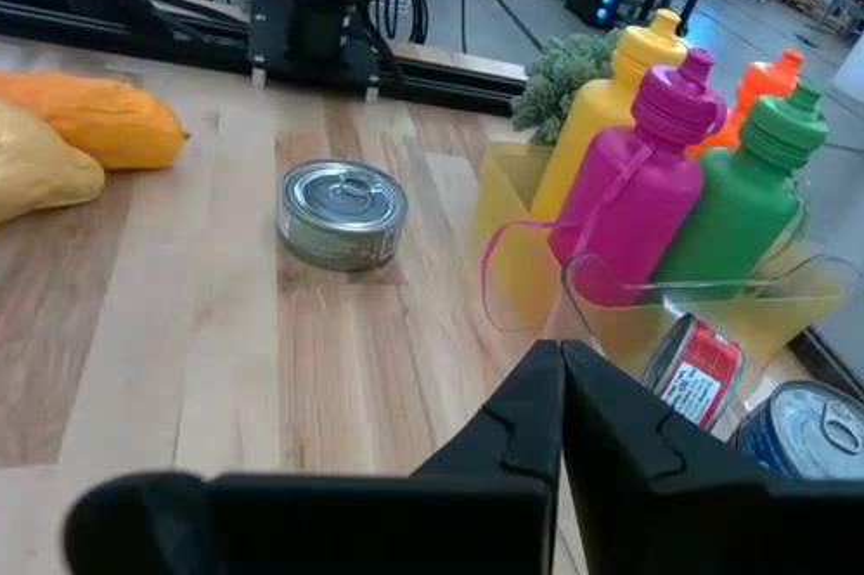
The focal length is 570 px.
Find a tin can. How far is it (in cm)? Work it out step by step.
Location: (341, 212)
Endpoints: (280, 199), (401, 229)
Size in the image = sqrt((401 - 280)^2 + (229 - 199)^2) = 125 px
Physical size ≈ 7.9 cm
Depth = focal length * physical size / size in the image = 570 * 7.9 / 125 = 36.0 cm
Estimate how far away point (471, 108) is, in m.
0.635
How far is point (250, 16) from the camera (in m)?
0.624
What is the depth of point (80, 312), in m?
0.291
